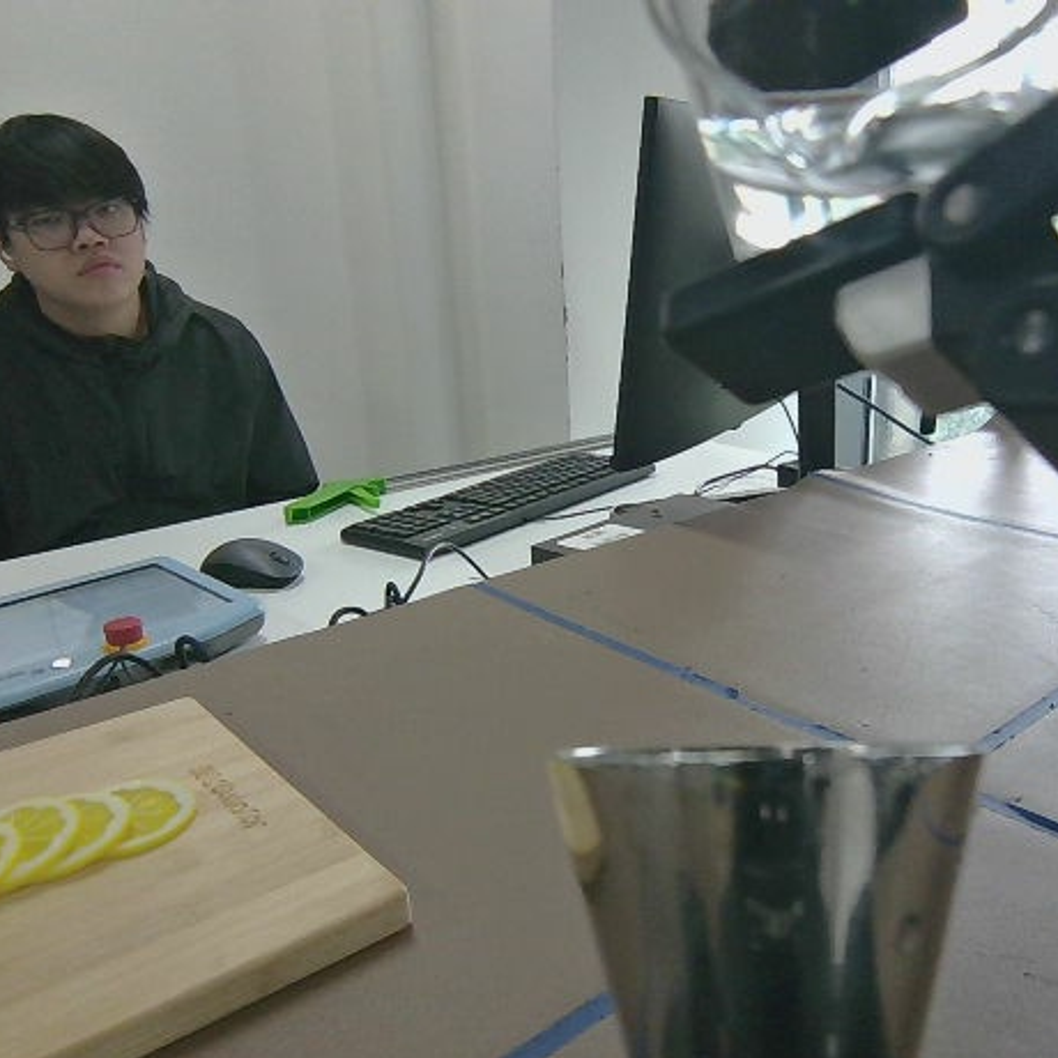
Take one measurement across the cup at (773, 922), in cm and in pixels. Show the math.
Actual size ≈ 4.4 cm
Edge pixels: (592, 922), (948, 922)
Size in pixels = 948 - 592 = 356 px
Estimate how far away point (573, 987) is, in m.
0.388
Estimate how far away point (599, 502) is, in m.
1.372
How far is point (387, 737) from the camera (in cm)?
57.3
